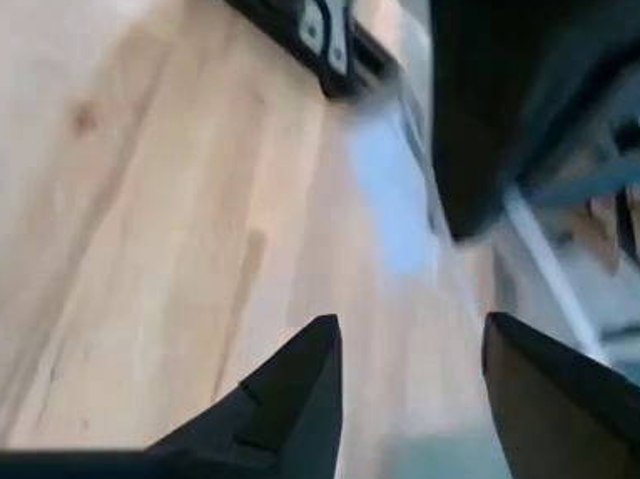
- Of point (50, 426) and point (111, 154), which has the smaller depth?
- Point (50, 426)
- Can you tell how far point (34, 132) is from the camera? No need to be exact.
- Around 29 cm
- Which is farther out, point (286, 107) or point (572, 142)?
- Point (286, 107)
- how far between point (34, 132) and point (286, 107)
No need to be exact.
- Around 19 cm
